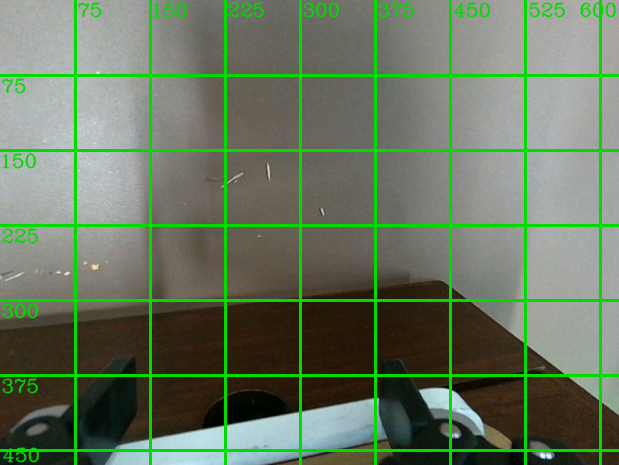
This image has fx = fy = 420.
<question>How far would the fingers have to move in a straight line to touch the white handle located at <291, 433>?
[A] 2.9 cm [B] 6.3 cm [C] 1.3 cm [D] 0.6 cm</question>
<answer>[A]</answer>
